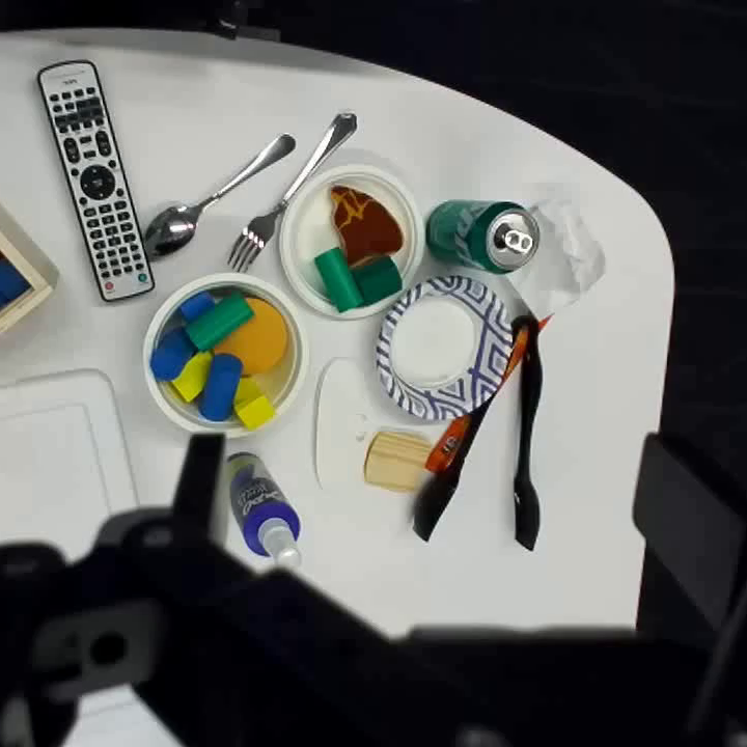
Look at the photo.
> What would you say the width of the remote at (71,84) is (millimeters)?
Approx. 50 millimeters.
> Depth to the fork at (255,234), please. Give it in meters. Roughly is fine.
Approx. 0.73 meters.
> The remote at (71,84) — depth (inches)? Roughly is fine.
Approx. 26 inches.
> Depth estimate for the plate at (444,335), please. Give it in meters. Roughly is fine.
Approx. 0.80 meters.
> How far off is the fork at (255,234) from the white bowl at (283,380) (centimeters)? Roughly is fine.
Approx. 14 centimeters.
